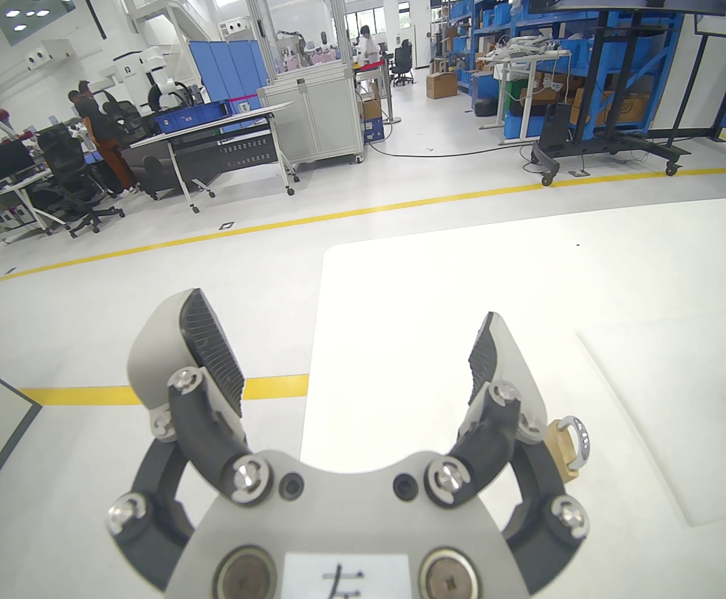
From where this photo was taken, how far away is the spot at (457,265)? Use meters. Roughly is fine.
0.4m.
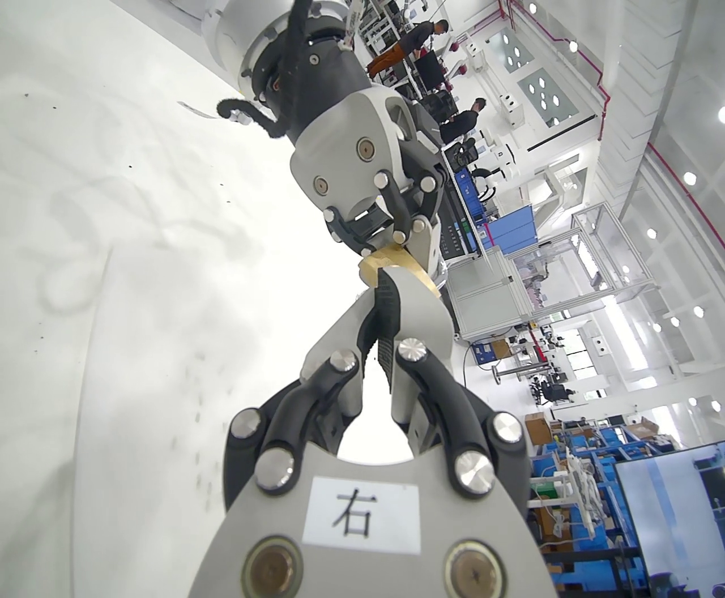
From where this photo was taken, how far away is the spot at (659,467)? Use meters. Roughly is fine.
1.4m.
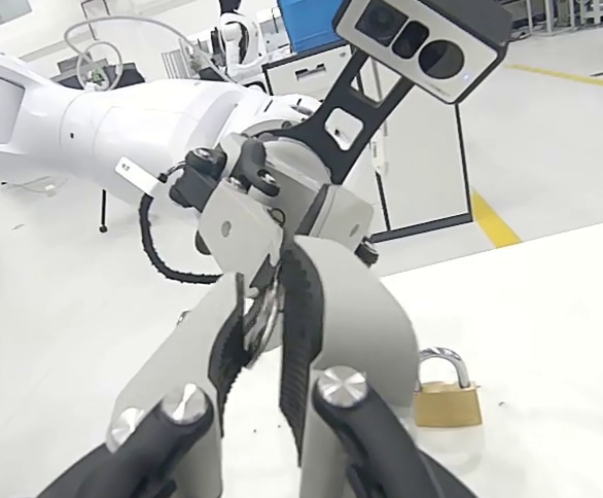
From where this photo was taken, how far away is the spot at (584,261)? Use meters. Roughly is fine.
0.5m.
